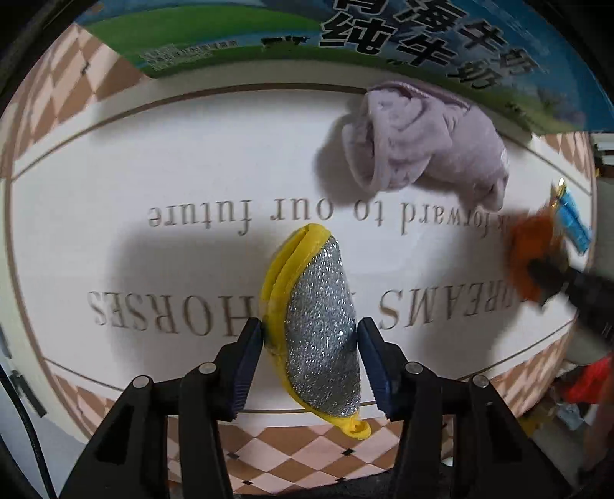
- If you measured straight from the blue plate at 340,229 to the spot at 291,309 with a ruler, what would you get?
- Can't see any blue plate
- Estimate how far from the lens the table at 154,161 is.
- About 9.6 centimeters
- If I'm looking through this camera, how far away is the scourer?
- About 8.6 centimeters
